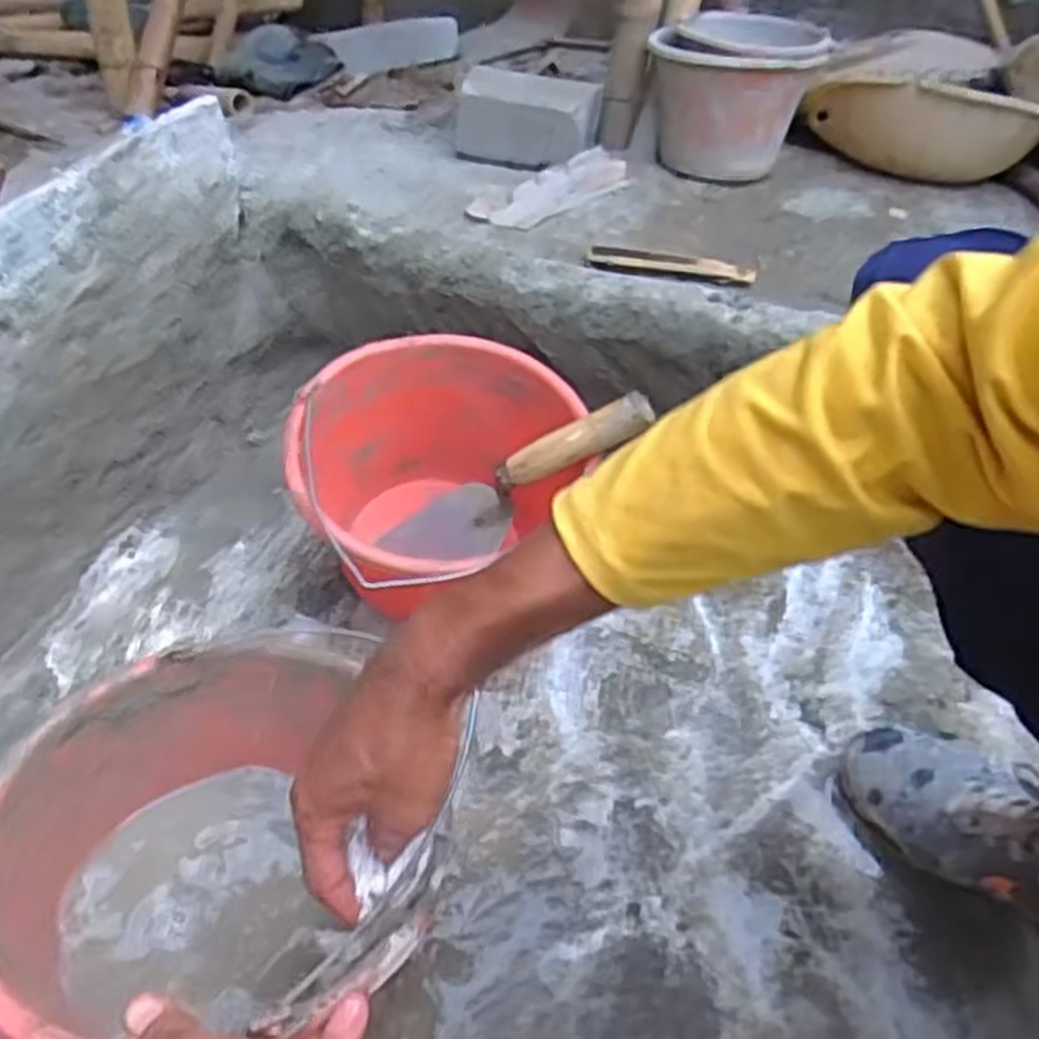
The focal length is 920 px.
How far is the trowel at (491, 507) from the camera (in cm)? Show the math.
Edges: (395, 554), (653, 408)
True size: about 24.8 cm
Apparent size = sqrt((653 - 395)^2 + (554 - 408)^2) = 296 px
Depth = focal length * true size / apparent size = 920 * 24.8 / 296 = 77.1 cm
